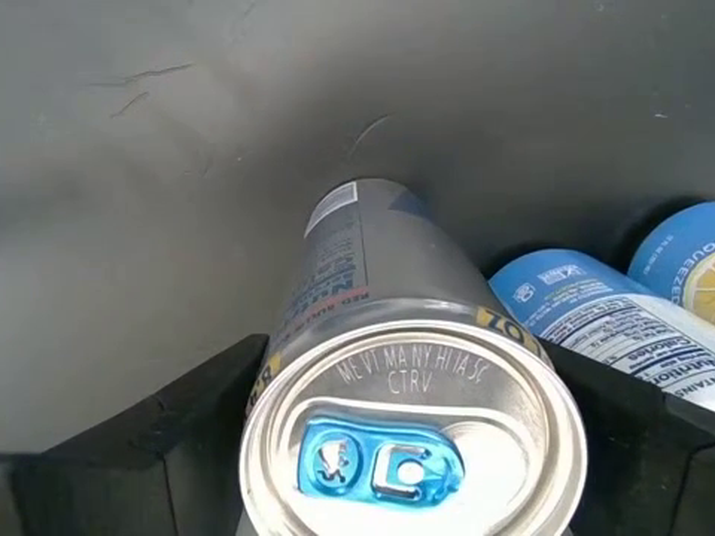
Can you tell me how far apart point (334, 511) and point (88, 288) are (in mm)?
172

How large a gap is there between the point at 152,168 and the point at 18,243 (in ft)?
0.217

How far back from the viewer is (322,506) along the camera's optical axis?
71 mm

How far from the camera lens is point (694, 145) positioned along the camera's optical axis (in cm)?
19.2

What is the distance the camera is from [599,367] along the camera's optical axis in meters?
0.087

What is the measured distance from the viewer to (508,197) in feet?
0.639

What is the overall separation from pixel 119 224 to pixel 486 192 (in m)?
0.147

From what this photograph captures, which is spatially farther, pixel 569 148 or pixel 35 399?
pixel 35 399

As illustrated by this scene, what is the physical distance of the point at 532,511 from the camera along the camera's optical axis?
2.90 inches

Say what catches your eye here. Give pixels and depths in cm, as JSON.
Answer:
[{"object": "slim can", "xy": [407, 425], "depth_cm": 6.9}]

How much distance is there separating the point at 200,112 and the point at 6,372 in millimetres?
150

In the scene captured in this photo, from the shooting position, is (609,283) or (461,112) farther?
(461,112)

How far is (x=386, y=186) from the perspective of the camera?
18.0cm

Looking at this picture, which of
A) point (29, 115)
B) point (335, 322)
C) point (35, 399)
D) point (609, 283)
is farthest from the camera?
point (35, 399)

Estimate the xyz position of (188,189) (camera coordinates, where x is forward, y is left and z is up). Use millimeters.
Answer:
(187, 66, 31)

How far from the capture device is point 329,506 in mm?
71

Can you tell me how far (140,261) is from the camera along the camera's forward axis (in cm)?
19.7

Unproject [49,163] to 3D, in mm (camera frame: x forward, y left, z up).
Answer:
(181, 119, 40)
